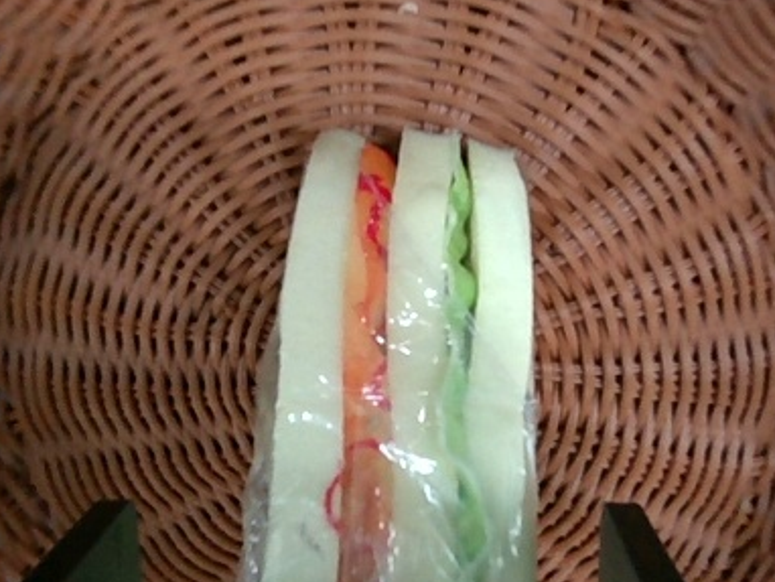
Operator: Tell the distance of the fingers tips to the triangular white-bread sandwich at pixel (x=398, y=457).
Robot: Around 1.2 inches
